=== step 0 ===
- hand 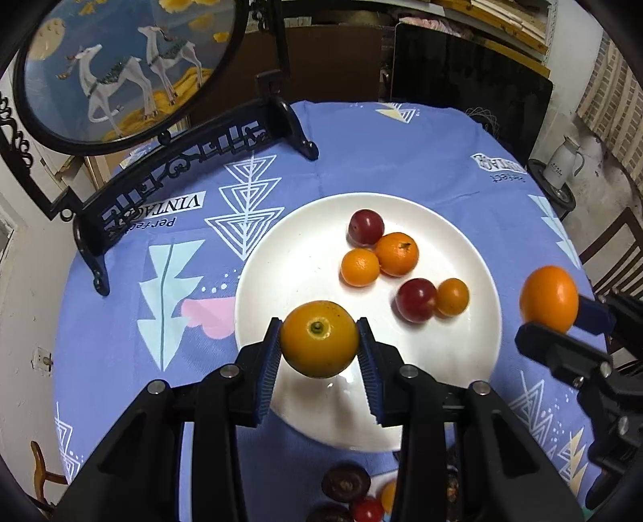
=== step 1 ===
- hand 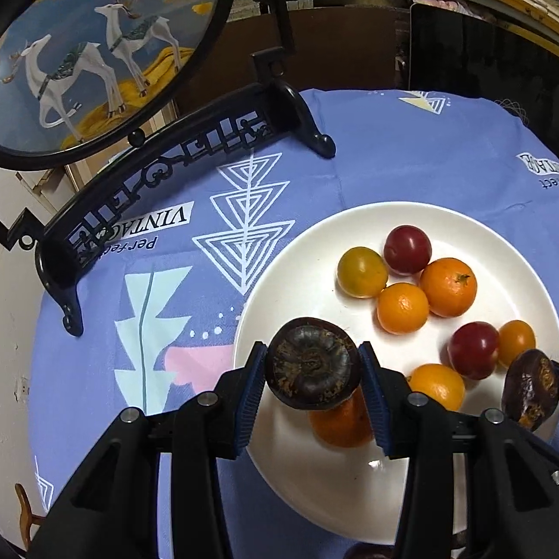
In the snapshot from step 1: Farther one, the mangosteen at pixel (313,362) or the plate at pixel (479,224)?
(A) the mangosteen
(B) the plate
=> (B)
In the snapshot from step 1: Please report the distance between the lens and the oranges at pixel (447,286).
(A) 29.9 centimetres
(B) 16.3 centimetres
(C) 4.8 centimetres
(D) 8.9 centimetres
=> (B)
